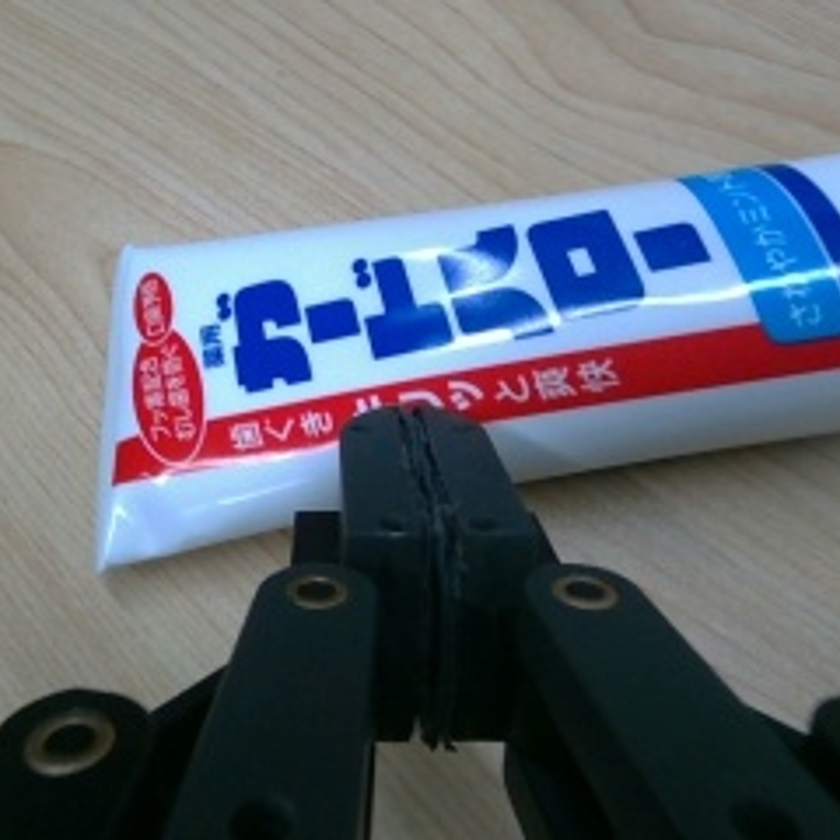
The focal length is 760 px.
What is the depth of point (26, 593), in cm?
12.6
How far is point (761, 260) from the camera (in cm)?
9.8
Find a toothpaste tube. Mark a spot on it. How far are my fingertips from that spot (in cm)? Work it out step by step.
Where the fingertips would meet: at (401, 463), depth ~ 11.2 cm
Toothpaste tube: at (747, 306), depth ~ 9.8 cm
Ahead = object depth - fingertip depth = 9.8 - 11.2 = -1.4 cm
Right of the fingertips ~ 4.4 cm
Down from the fingertips ~ -2.1 cm
Total distance = sqrt(ahead**2 + right**2 + down**2) = sqrt((-1.4)**2 + 4.4**2 + (-2.1)**2) = 5.1 cm
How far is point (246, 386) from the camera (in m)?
0.116
